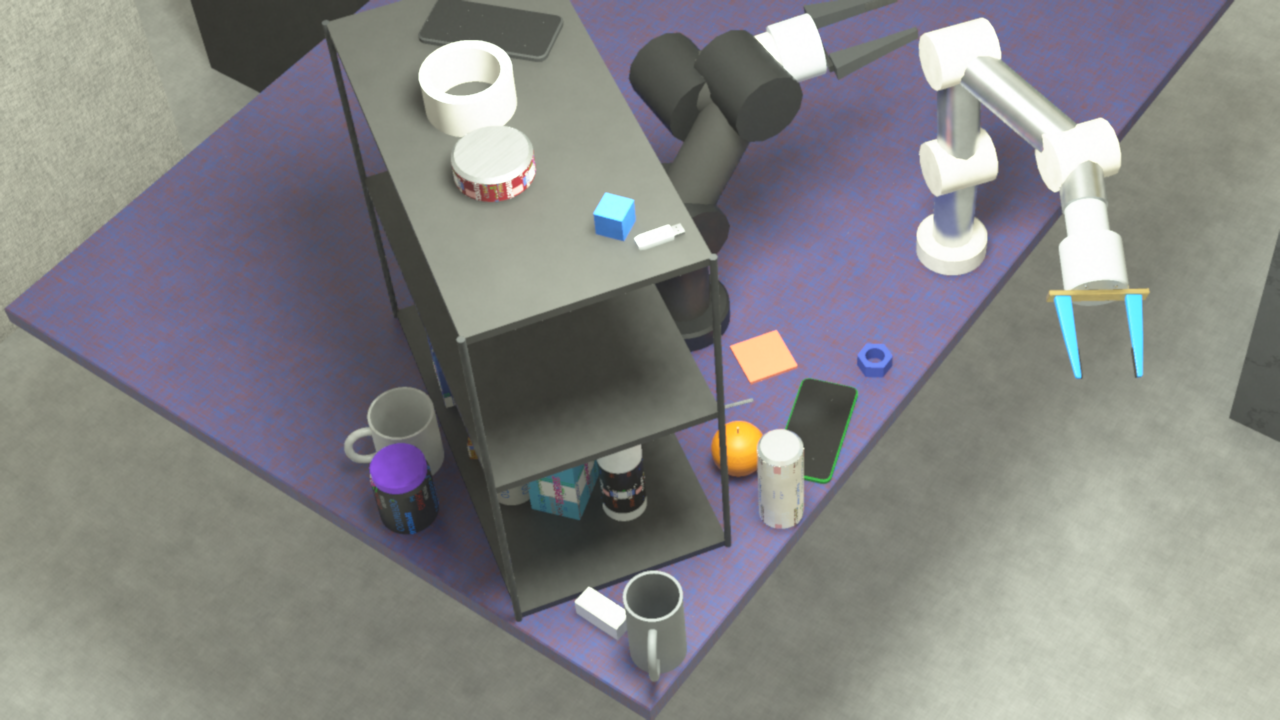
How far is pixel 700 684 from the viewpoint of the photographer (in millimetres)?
3191

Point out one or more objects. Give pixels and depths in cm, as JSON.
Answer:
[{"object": "nut", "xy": [874, 367], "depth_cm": 248.1}, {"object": "plug", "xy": [658, 237], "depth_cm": 196.8}]

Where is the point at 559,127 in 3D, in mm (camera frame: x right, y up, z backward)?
(-85, 246, -2092)

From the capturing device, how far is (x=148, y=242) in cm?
272.9

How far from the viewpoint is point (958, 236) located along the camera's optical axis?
8.411ft

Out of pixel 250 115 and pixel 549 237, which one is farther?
pixel 250 115

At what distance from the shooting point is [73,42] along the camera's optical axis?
356.9cm

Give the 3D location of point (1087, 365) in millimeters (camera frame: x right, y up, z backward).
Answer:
(805, -10, -3557)

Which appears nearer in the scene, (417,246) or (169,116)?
(417,246)

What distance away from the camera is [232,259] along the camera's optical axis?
2699 millimetres

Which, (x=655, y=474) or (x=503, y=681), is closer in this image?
(x=655, y=474)

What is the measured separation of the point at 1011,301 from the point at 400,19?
1.755 meters

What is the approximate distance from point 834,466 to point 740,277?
33.7cm

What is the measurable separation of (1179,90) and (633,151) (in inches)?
88.32

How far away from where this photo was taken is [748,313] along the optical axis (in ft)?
8.456

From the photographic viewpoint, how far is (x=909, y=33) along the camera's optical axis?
2.362m

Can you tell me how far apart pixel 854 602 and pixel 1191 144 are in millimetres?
1266

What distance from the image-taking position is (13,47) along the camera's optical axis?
3.457 m
